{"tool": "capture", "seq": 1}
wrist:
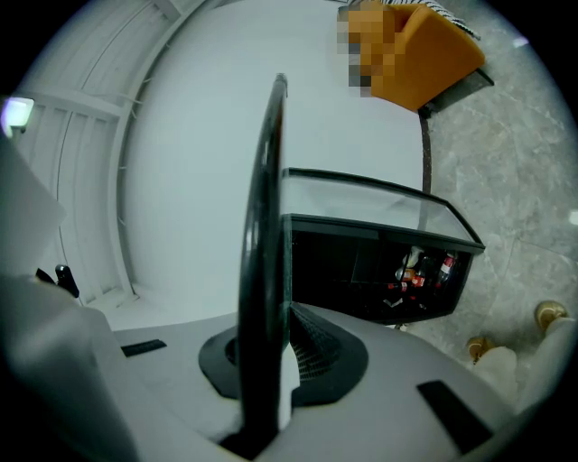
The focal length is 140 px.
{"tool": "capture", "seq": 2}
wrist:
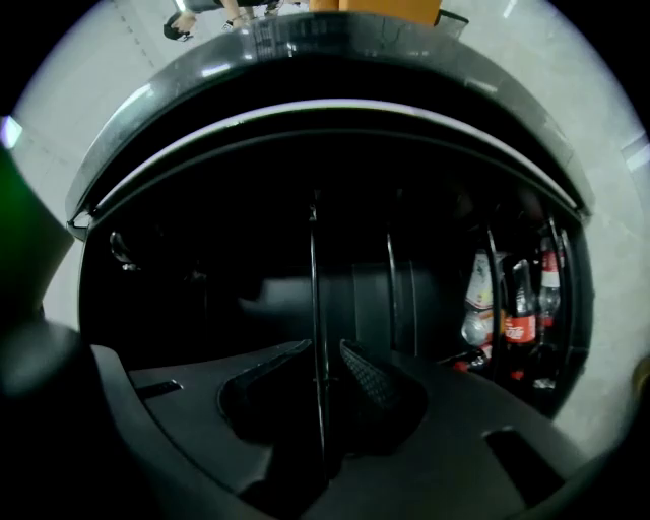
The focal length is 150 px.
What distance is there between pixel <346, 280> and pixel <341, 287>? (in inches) 0.9
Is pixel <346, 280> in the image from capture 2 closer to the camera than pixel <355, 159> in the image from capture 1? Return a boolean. True
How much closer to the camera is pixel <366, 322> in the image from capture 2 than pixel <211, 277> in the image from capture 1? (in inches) 22.4
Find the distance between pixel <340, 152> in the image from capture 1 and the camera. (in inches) 27.5
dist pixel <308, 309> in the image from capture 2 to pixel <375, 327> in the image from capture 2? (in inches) 6.1
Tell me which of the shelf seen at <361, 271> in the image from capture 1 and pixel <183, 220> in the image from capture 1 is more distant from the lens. pixel <183, 220> in the image from capture 1
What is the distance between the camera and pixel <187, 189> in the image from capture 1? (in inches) 31.4
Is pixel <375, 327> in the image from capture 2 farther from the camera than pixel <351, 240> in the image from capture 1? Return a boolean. False
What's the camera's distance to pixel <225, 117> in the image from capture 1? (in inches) 27.3
